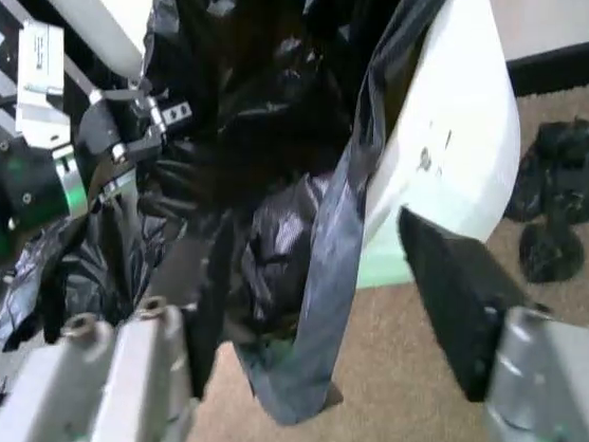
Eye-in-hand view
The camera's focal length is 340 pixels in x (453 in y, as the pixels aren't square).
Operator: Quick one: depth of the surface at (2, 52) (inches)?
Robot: 35.6
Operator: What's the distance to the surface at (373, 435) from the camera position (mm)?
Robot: 443
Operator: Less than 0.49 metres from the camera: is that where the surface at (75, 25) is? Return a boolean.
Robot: false
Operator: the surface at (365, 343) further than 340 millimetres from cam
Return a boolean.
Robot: true
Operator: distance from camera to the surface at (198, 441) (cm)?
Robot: 57.4
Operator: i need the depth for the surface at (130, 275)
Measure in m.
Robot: 0.830
